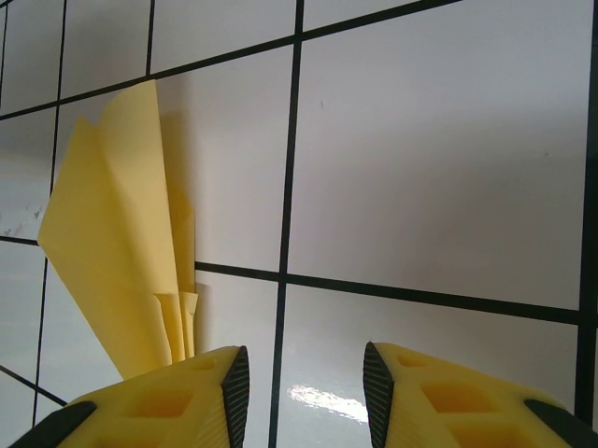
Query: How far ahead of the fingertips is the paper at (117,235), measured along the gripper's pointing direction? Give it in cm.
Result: 9.4
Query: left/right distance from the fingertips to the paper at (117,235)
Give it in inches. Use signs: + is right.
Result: -3.7
